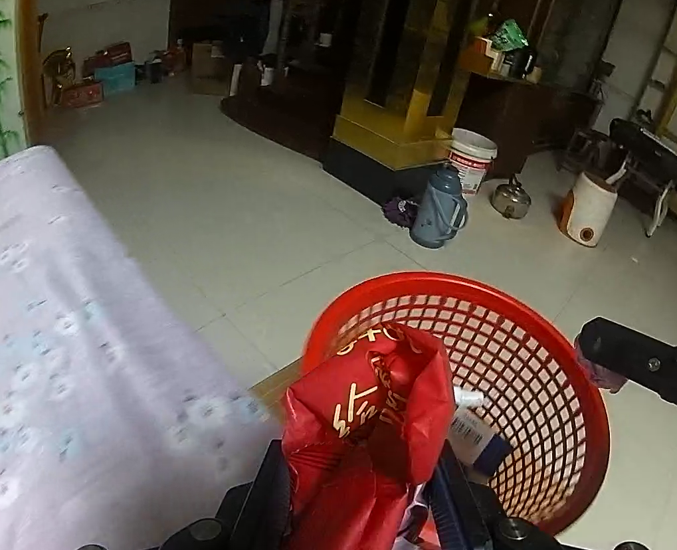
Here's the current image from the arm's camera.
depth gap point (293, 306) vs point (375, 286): 112.5 cm
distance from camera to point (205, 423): 21.1 cm
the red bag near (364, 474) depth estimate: 9.2 cm
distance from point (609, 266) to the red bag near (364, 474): 261.0 cm
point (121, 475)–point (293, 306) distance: 123.2 cm
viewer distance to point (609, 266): 211.5 cm
